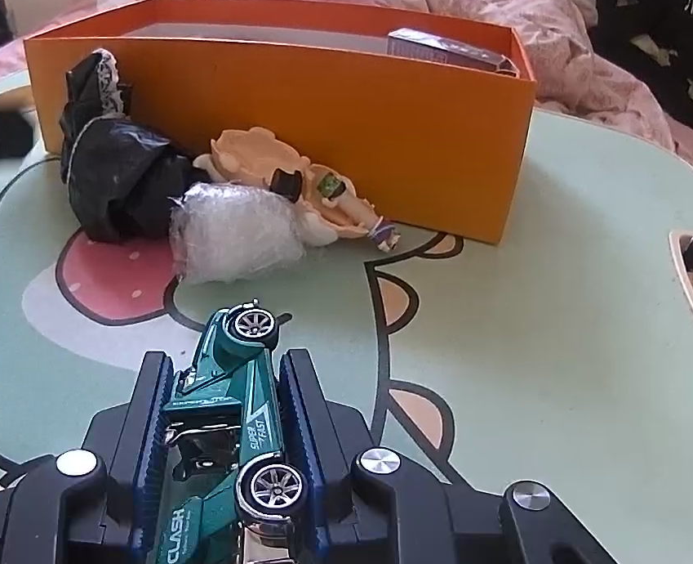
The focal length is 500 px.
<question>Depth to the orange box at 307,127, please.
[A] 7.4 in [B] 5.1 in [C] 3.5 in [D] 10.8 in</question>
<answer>[A]</answer>
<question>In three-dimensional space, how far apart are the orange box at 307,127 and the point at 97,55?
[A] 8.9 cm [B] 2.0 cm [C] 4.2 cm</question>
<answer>[A]</answer>
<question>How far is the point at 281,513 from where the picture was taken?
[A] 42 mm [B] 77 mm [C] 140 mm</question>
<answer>[B]</answer>
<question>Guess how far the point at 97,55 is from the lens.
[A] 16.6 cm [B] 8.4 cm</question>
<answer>[A]</answer>
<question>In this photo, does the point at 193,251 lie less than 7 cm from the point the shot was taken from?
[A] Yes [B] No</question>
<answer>[B]</answer>
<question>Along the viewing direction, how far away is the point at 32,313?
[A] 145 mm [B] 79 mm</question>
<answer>[A]</answer>
